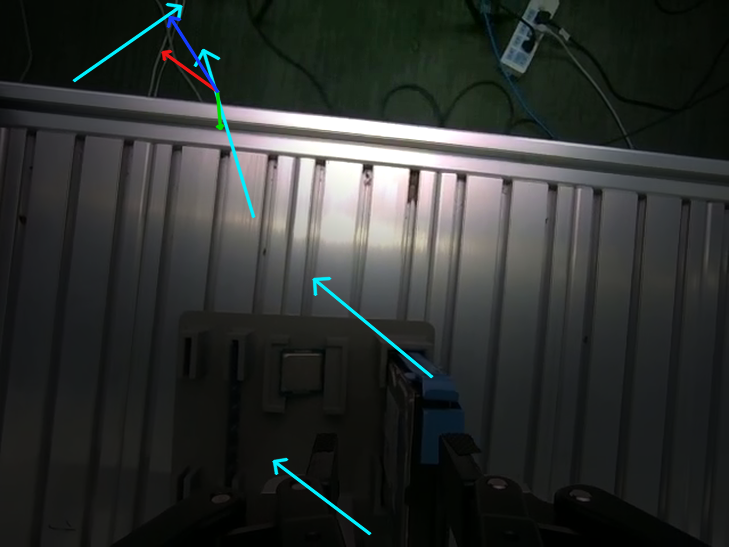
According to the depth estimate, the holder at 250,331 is 36.0 cm from the camera.
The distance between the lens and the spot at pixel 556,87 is 125.3 cm.
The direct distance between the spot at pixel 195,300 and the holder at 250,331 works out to 5.5 cm.
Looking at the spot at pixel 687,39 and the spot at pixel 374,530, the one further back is the spot at pixel 687,39.
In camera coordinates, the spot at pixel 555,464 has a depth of 38.0 cm.
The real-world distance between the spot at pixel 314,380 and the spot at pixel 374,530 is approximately 13.3 cm.
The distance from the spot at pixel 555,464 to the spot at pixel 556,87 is 117.7 cm.
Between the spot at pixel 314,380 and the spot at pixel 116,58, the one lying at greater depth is the spot at pixel 116,58.
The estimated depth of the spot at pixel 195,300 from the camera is 37.1 cm.
